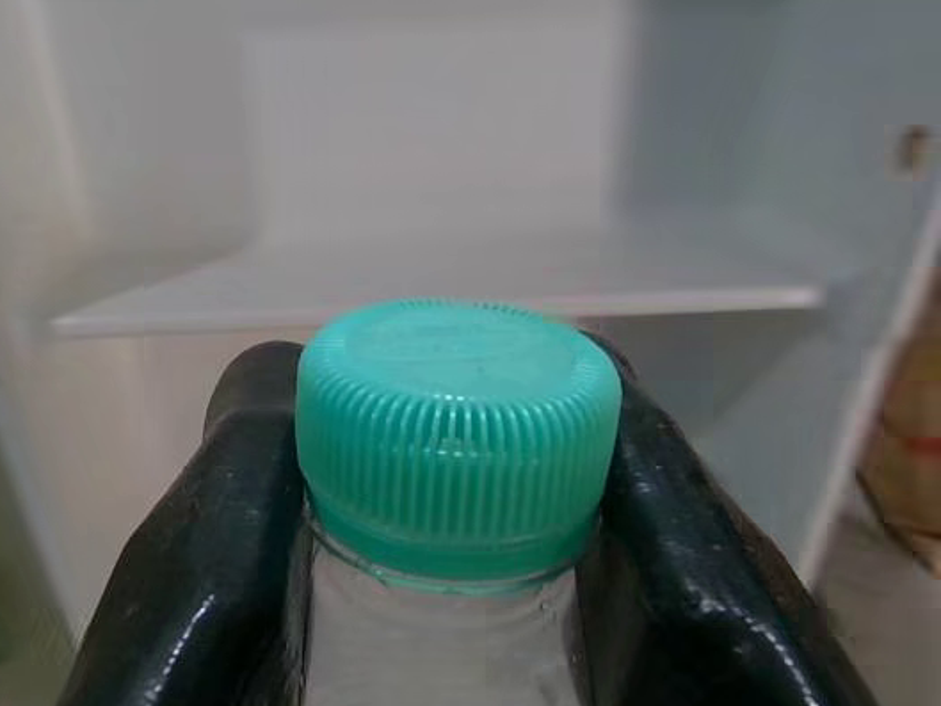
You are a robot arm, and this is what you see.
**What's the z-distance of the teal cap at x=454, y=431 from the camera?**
5.8cm

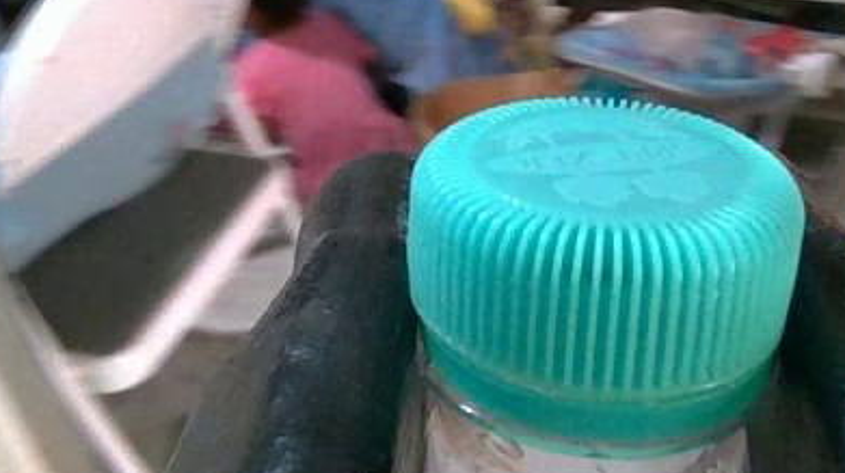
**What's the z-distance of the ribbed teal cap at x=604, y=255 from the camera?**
6.1cm

